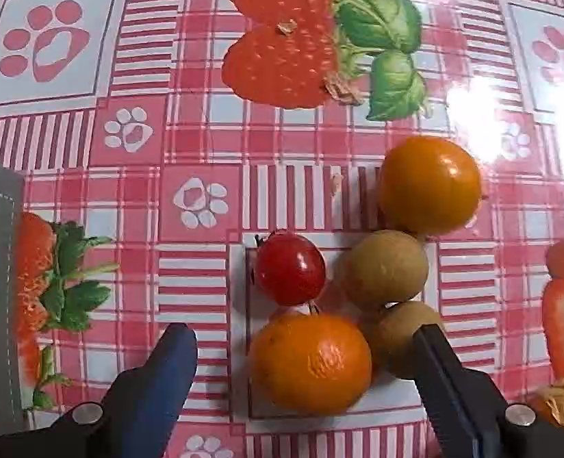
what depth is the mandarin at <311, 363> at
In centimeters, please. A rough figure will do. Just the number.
11
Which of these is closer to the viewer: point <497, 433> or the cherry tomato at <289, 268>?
point <497, 433>
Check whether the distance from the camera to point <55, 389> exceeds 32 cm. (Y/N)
N
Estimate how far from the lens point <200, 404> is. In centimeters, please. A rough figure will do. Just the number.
14
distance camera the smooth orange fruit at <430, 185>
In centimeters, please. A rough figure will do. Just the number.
13
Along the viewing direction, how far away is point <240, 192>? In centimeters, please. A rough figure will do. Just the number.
15
